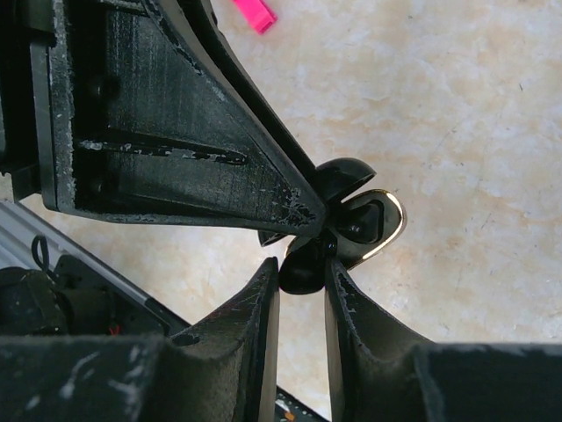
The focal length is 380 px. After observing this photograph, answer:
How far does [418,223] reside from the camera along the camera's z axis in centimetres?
34.8

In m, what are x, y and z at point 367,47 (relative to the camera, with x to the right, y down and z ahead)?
(0.090, -0.170, 0.389)

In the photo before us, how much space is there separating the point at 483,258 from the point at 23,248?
23.88 inches

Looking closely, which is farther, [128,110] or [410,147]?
[410,147]

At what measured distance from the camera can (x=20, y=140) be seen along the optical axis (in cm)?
11.2

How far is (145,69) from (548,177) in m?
0.330

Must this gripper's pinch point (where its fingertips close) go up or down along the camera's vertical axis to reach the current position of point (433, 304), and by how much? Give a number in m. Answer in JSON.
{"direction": "down", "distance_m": 0.064}

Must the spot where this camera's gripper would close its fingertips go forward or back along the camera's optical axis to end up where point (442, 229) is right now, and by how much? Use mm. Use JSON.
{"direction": "forward", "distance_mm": 190}

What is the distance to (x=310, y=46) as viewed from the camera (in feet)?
1.368

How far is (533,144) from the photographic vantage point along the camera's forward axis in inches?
12.33

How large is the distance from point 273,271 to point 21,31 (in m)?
0.095

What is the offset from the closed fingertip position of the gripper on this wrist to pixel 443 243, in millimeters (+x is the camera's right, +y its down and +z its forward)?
(140, 8, 188)

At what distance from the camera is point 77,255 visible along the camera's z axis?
52.8cm

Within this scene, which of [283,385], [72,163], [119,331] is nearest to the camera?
[283,385]

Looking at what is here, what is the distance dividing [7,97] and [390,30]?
0.365 m

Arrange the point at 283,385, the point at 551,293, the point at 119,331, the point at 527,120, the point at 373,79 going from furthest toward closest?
the point at 119,331, the point at 373,79, the point at 527,120, the point at 551,293, the point at 283,385

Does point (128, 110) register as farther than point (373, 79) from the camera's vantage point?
No

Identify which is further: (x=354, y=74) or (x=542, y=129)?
(x=354, y=74)

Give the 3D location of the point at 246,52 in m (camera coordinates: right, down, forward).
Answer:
(-0.040, -0.186, 0.452)

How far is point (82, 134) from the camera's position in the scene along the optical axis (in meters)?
0.113

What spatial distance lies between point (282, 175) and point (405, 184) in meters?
0.261

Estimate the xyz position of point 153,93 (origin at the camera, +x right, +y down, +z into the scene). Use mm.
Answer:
(-38, -35, 117)

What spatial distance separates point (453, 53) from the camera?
351 mm

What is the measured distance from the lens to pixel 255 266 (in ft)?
1.367

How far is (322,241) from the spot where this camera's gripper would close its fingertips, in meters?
0.013

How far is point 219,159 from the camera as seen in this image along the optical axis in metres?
0.123
